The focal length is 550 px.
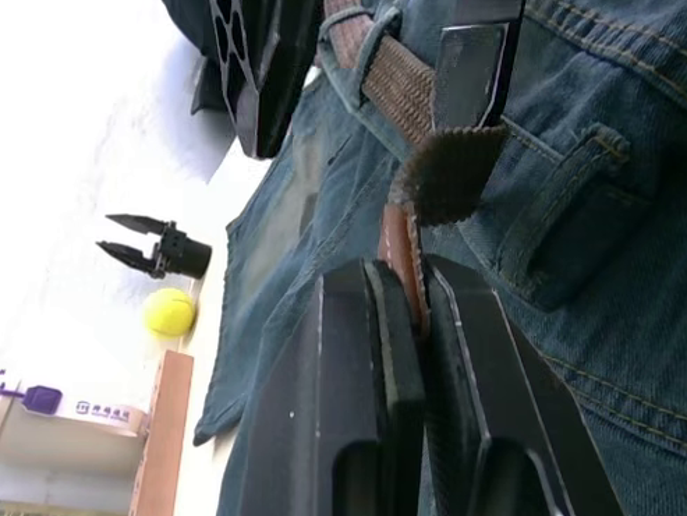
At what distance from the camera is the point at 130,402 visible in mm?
665

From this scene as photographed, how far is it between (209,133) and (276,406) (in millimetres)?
1016

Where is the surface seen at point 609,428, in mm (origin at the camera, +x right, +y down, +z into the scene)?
(73, 47, 146)

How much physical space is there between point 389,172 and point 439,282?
0.260m

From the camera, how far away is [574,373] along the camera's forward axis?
16.3 centimetres

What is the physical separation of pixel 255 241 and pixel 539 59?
412 millimetres

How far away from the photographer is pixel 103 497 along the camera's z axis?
1.876ft

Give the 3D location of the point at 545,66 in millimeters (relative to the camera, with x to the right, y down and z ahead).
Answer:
(68, -65, 182)

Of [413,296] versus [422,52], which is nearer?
[413,296]

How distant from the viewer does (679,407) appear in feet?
0.431

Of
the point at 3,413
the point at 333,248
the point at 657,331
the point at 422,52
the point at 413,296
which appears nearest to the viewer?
the point at 413,296

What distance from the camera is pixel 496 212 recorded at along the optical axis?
181mm

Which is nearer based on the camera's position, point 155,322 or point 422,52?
point 422,52

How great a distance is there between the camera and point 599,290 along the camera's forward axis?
0.164m

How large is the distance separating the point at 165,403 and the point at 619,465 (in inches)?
20.63

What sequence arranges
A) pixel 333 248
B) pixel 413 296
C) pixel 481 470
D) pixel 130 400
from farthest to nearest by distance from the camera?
pixel 130 400, pixel 333 248, pixel 413 296, pixel 481 470

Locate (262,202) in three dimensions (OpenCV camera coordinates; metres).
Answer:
(-0.086, -0.058, 0.588)

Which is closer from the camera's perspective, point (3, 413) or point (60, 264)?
point (3, 413)

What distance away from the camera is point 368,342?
0.219ft

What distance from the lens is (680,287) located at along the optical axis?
5.57 inches

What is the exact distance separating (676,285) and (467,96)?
83 mm

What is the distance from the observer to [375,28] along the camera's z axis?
0.287m

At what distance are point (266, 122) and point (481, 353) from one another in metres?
0.105
